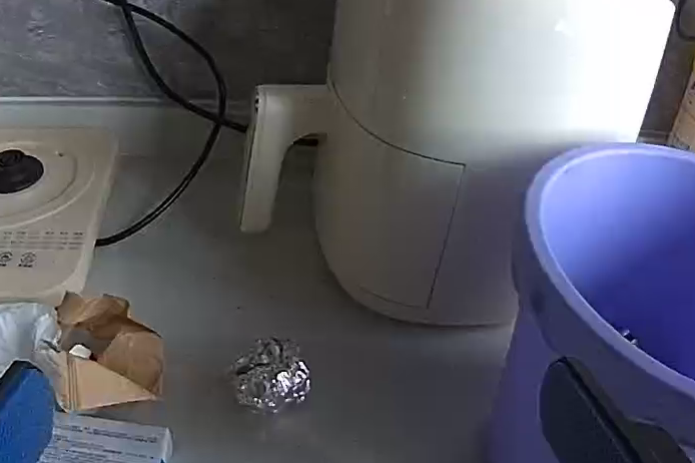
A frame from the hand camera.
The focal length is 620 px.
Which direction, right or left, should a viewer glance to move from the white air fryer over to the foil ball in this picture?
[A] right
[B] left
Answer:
B
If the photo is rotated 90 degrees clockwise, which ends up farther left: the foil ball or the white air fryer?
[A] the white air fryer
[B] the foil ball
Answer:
B
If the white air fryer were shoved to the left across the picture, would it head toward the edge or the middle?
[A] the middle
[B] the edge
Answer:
A
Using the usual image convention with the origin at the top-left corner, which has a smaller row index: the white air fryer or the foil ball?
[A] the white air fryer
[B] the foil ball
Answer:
A
